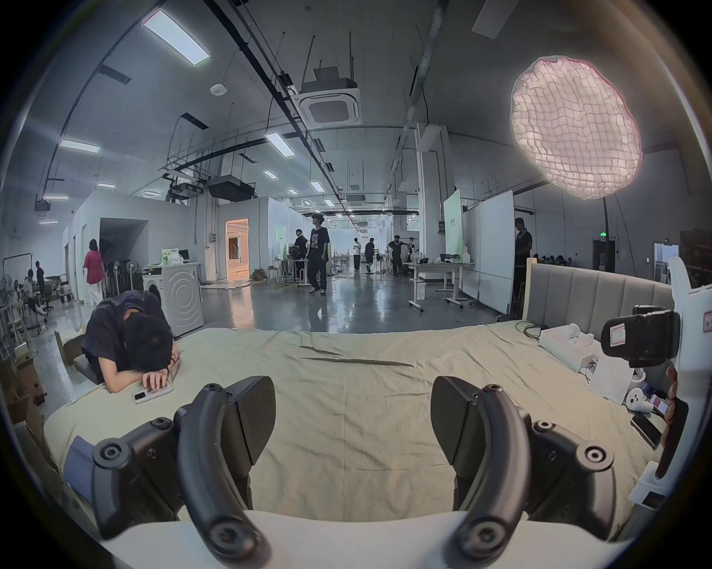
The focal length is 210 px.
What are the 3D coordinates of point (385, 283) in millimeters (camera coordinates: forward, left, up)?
(5566, -772, 44)

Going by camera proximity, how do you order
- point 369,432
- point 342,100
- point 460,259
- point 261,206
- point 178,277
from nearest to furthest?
point 369,432
point 178,277
point 342,100
point 460,259
point 261,206

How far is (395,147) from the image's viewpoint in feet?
19.971

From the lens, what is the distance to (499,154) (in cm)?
531.1

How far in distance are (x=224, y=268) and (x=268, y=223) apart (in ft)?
7.753

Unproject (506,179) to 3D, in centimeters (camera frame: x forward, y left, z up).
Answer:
(576.4, -548.0, 389.1)

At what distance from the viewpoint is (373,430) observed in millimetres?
404

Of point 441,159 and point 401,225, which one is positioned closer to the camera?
point 441,159

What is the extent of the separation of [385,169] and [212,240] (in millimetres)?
6818

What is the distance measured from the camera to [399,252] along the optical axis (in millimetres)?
6794

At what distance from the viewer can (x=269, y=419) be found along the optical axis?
9.1cm

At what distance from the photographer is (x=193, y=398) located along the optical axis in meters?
0.436

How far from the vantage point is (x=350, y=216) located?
7.075m

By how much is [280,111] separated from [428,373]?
5.305 meters

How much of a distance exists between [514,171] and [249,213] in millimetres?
9848

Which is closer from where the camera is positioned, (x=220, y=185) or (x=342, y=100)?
(x=342, y=100)

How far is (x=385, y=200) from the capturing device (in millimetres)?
7210

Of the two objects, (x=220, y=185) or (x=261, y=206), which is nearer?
(x=220, y=185)

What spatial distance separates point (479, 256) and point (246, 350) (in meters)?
3.851

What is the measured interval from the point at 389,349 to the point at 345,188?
7694 mm

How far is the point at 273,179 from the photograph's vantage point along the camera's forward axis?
6926mm

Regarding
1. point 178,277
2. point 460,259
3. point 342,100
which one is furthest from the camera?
point 460,259

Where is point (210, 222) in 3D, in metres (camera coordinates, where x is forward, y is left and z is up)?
(6.248, 5.262, 2.305)
